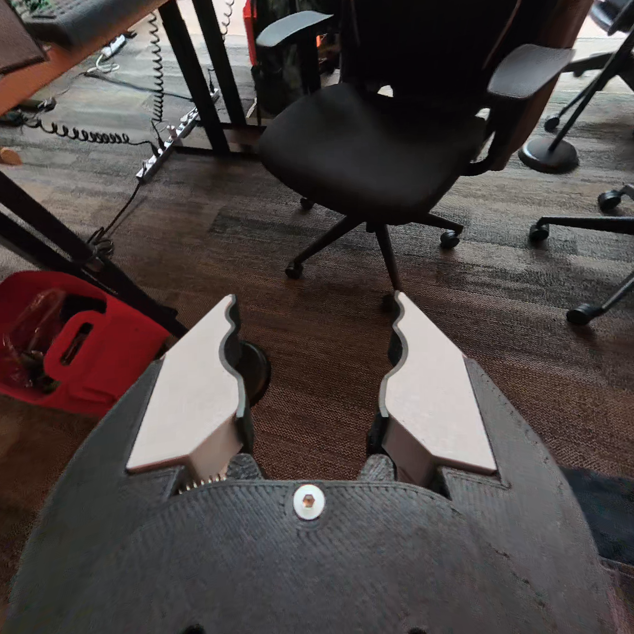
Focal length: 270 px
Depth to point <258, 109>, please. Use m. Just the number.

1.504

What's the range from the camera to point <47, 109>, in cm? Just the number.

188.3

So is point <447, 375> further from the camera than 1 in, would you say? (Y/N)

Y

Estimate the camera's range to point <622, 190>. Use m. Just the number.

1.041

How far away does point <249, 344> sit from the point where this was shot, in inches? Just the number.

35.8

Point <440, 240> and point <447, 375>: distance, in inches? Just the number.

45.9

